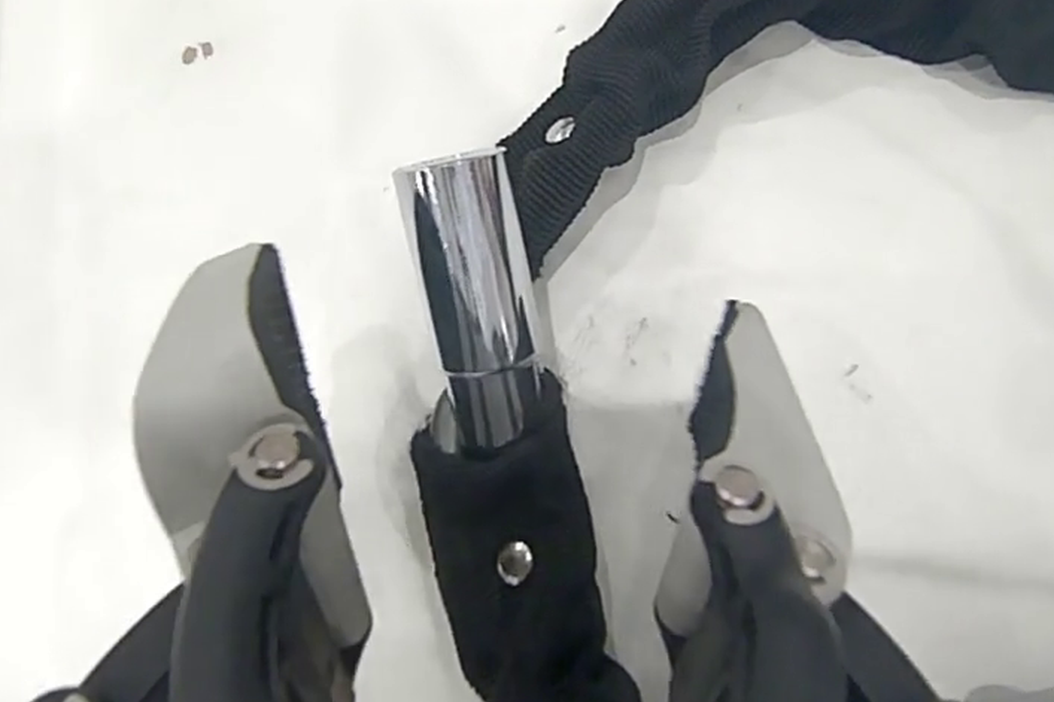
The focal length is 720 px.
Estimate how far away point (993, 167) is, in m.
0.13
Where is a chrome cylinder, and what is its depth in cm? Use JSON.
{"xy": [459, 203], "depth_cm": 11.4}
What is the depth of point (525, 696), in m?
0.11
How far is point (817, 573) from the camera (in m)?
0.08
